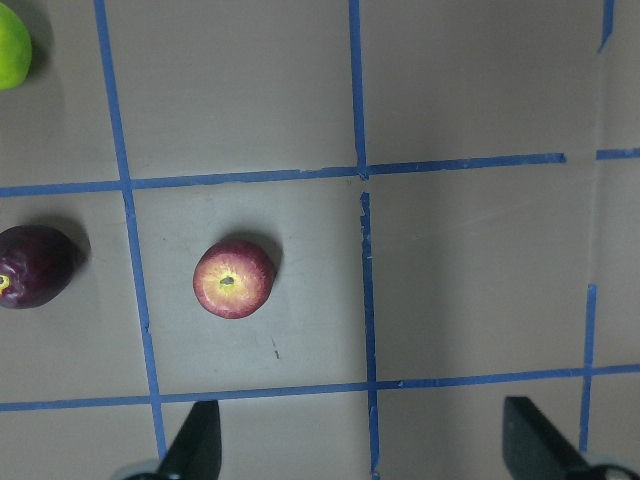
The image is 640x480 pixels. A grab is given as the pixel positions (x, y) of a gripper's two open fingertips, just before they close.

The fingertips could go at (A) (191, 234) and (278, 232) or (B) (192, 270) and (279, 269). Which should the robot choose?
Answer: B

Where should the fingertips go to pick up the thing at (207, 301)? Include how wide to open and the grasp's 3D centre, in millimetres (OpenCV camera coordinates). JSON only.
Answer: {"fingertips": [[195, 253], [274, 299]], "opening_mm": 90, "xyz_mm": [-87, 37, 455]}

